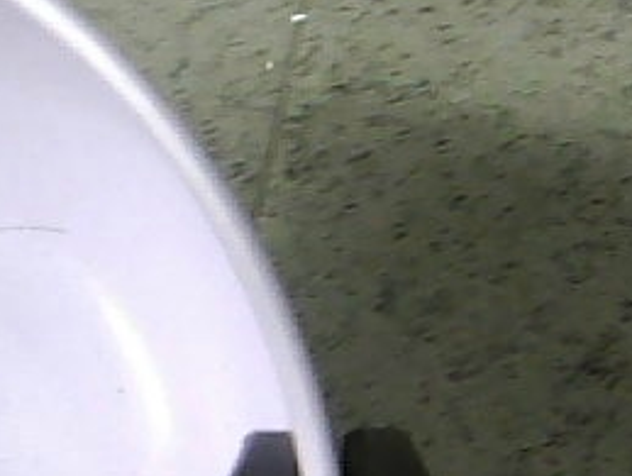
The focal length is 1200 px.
The depth at the spot at 213,294 is 0.13 meters.
A string stretched from the spot at 491,364 to the spot at 213,294 would measure 0.14 meters.
In camera coordinates, the spot at 103,42 has a depth of 0.11 meters.
Of the spot at 130,167 and the spot at 491,364, the one nearer the lens is the spot at 130,167.
The camera sees the spot at 284,91 at a depth of 0.29 meters.
